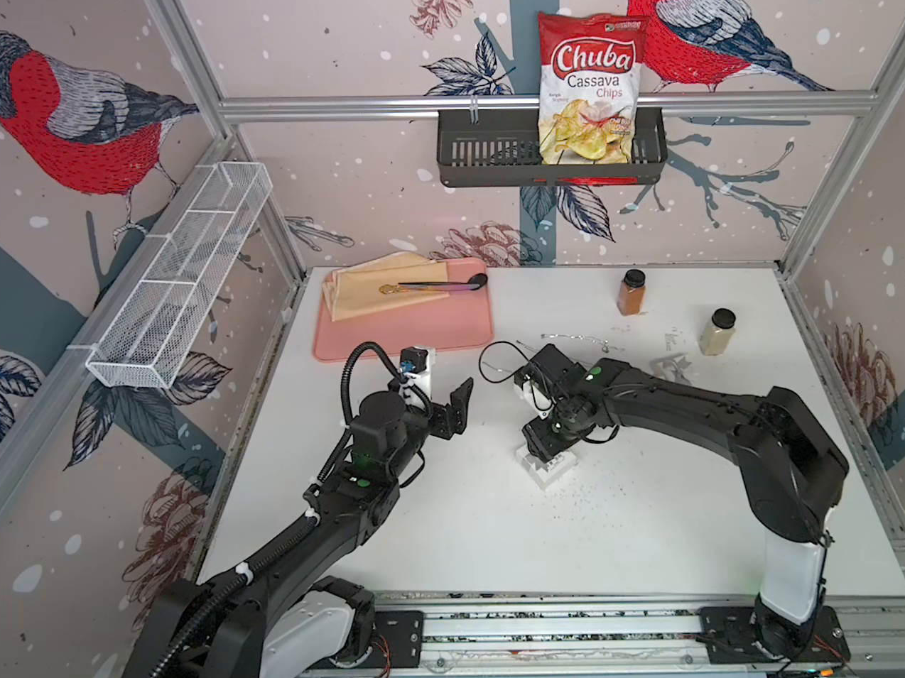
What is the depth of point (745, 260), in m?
1.278
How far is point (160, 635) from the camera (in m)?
0.416
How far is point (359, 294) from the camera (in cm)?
118.4
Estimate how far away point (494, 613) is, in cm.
77.9
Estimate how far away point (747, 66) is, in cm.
92.1
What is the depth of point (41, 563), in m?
0.609
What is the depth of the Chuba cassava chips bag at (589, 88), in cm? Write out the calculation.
Opposite edges: (540, 88), (638, 88)
Real size ≈ 16.4 cm
Size in pixels = 638 - 540 = 98 px
Focal length ≈ 520 px
Depth = focal length × real size / size in pixels = 520 × 16.4 / 98 = 87.0 cm
